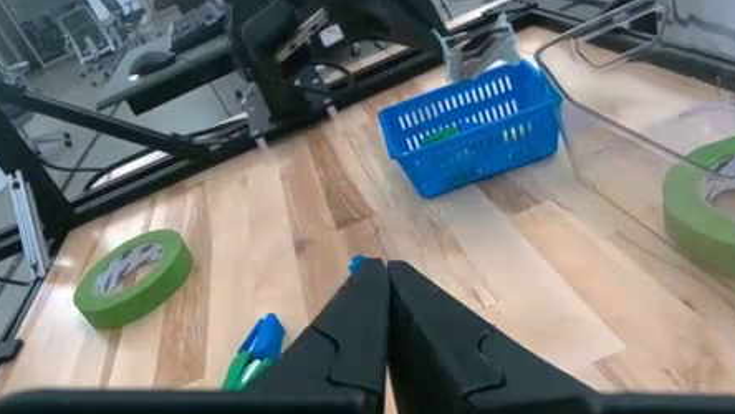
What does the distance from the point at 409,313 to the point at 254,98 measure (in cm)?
73.7

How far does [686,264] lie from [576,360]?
9.4 cm

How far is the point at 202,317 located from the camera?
461 mm

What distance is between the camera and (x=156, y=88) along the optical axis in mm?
1092

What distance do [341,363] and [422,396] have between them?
1.7 cm

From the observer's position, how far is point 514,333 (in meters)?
0.325

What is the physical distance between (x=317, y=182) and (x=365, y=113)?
0.516ft

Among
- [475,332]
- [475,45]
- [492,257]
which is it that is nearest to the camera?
[475,332]

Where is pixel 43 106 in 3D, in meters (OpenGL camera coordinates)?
(-0.427, 0.132, -0.670)

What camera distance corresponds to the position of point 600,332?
1.004ft

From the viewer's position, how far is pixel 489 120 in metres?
0.555

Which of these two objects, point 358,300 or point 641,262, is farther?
point 641,262

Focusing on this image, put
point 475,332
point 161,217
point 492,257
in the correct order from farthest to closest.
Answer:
1. point 161,217
2. point 492,257
3. point 475,332

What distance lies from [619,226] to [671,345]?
4.03 inches

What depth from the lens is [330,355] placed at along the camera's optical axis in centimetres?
6.6

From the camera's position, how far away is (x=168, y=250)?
53.2 cm

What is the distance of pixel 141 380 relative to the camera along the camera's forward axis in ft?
1.382

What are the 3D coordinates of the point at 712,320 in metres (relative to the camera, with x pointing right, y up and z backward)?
(0.179, -0.059, -0.290)

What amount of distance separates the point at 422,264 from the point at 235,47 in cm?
43.7

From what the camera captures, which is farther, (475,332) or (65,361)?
(65,361)

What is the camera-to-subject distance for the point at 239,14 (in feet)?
2.136

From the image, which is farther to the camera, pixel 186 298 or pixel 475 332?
pixel 186 298

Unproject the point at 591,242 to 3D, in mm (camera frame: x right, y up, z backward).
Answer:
(148, -23, -365)
